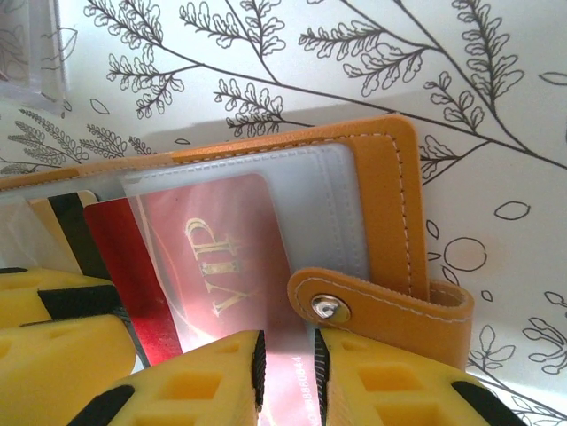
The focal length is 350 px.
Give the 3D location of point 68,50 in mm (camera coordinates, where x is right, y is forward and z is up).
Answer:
(-62, 98, 46)

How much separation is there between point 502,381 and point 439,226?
0.045 metres

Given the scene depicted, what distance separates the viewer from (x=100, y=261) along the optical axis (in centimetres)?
10.9

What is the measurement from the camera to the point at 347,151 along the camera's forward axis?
74 mm

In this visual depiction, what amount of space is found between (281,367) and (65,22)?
0.115 m

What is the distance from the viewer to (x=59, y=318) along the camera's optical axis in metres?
0.104

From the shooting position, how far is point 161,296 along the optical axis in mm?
99

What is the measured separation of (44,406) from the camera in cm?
7.0

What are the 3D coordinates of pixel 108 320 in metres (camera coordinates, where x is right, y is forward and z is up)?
(-0.046, 0.089, -0.028)

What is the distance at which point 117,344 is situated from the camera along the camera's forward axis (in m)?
0.091

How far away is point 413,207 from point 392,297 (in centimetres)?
2.0

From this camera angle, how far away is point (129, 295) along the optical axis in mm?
101

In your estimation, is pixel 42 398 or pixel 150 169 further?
pixel 150 169

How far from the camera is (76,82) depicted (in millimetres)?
101

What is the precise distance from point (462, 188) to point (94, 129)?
104 mm
